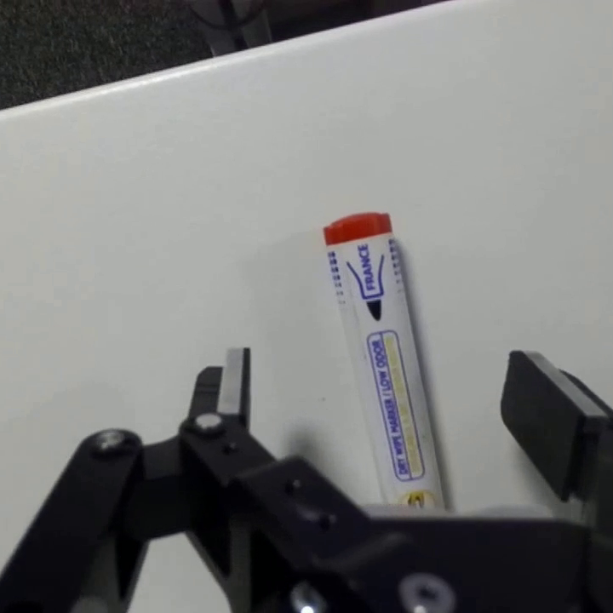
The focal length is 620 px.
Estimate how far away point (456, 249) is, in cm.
19.1
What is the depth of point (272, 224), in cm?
19.5
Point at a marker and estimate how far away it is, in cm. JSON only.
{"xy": [363, 258], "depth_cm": 17.7}
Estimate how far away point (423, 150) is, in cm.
18.8
